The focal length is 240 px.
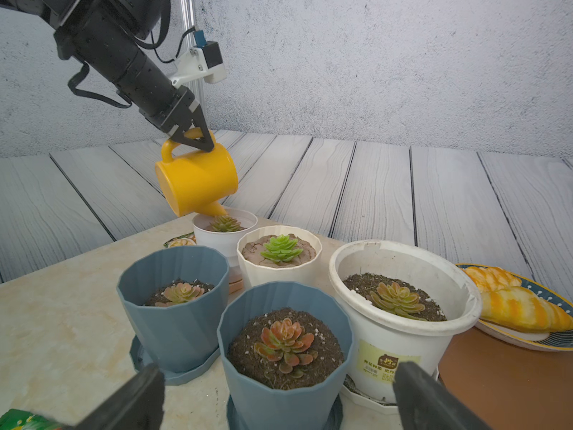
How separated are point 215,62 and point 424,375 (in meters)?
0.41

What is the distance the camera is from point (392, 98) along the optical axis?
56.4 centimetres

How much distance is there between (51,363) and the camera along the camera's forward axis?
0.32 meters

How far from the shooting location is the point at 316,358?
23.7 centimetres

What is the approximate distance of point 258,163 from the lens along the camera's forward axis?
31.29 inches

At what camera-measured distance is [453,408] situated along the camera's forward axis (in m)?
0.07

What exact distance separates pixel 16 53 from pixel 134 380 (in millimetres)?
748

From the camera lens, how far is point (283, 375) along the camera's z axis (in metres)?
0.22

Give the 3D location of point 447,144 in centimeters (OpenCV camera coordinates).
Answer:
(34.8, -14.0, 53.9)

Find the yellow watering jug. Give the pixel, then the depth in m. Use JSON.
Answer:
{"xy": [200, 186], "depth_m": 0.408}

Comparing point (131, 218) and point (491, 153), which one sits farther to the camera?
point (131, 218)

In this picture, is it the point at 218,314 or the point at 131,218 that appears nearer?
the point at 218,314

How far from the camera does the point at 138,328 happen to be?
10.87 inches

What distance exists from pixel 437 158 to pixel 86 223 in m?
0.86

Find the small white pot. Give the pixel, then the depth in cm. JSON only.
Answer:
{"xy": [227, 238], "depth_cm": 43.5}

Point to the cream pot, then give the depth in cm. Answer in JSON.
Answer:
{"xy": [279, 268], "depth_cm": 32.1}

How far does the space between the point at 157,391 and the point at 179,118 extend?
345mm

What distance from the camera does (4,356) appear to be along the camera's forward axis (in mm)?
325

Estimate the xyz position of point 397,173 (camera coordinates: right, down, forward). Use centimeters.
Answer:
(25.8, -8.7, 57.3)

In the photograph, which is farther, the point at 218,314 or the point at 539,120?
the point at 539,120
